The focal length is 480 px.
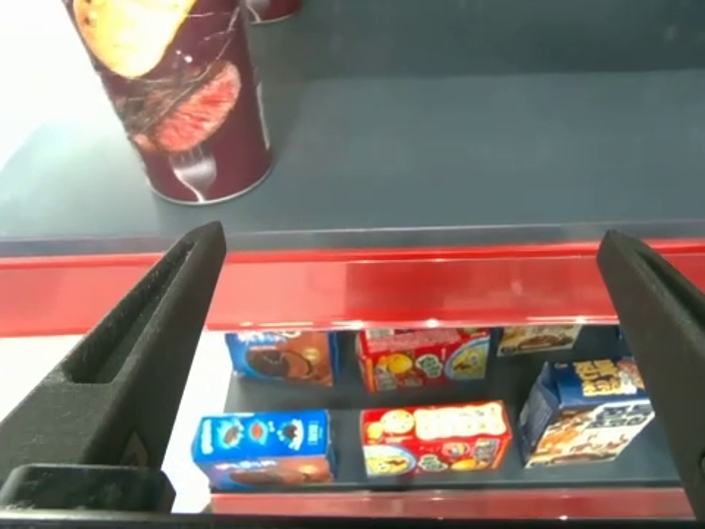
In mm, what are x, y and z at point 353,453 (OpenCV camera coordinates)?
(2, 218, 551)

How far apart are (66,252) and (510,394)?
20.17 inches

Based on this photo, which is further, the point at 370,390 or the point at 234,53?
the point at 370,390

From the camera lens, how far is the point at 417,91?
0.959 ft

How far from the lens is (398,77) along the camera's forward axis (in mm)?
304

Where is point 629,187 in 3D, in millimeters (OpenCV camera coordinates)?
(136, -38, 229)

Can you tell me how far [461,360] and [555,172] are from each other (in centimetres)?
37.7

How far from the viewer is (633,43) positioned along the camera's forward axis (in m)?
0.320

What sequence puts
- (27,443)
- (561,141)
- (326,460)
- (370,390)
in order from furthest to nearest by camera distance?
(370,390), (326,460), (561,141), (27,443)

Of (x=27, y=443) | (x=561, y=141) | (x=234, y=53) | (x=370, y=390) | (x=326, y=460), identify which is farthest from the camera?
(x=370, y=390)

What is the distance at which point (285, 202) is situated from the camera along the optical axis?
235 millimetres

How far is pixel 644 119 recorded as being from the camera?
0.864ft

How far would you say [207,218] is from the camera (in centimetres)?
23.3

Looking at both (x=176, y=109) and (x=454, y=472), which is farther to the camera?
(x=454, y=472)

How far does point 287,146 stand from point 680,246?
200 millimetres

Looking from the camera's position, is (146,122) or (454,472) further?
(454,472)

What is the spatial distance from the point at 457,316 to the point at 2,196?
0.240 m

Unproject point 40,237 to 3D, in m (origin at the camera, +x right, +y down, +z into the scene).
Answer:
(-0.146, -0.013, 0.230)

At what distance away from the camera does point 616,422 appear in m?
0.453

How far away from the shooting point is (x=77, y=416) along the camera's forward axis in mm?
74

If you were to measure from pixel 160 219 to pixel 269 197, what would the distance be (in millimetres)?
54

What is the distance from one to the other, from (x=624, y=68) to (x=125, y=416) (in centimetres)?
34.1

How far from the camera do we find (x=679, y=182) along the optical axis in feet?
0.751
